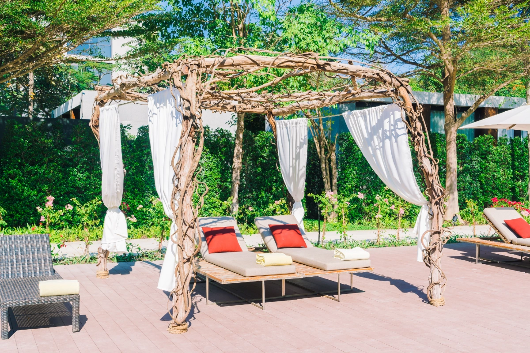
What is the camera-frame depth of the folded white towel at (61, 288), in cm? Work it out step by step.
Edge pixels: (38, 288), (79, 285)
Actual size across the line of sight ≈ 38.0 cm
Apparent size = sqrt((79 - 38)^2 + (288 - 285)^2) = 41 px
Focal length ≈ 490 px
Distance from the camera = focal length * actual size / apparent size = 490 * 38.0 / 41 = 454.1 cm
